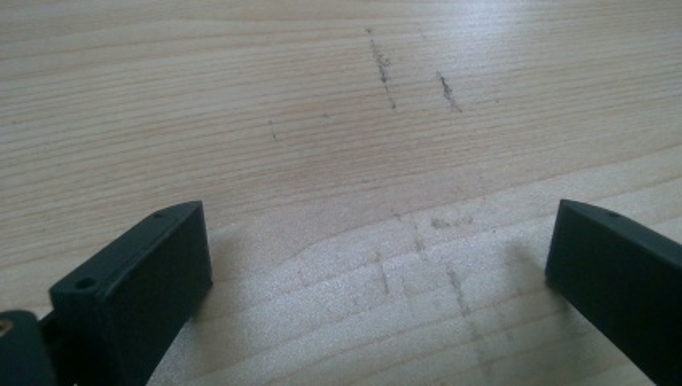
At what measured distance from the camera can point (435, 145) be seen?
0.115m

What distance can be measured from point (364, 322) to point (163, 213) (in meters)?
0.056

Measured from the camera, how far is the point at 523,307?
0.302 ft

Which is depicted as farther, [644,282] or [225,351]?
[225,351]

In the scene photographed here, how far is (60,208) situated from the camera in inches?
4.18

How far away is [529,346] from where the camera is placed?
88 mm

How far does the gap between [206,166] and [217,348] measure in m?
0.055

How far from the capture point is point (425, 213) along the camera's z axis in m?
0.104

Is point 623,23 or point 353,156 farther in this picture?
point 623,23

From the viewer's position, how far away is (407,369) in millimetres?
86

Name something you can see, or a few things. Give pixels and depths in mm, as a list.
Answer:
- light wooden table [322, 121]: 120 mm

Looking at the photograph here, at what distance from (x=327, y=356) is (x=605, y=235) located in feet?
0.221

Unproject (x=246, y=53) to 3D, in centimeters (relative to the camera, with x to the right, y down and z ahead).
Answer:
(-3.6, -5.4, 13.5)

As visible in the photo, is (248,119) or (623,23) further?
(623,23)

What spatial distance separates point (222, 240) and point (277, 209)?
1.8 centimetres

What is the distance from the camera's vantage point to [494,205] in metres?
0.105

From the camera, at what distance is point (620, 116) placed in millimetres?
120

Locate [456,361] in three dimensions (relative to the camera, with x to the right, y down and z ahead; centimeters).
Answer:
(2.9, 4.2, 8.6)
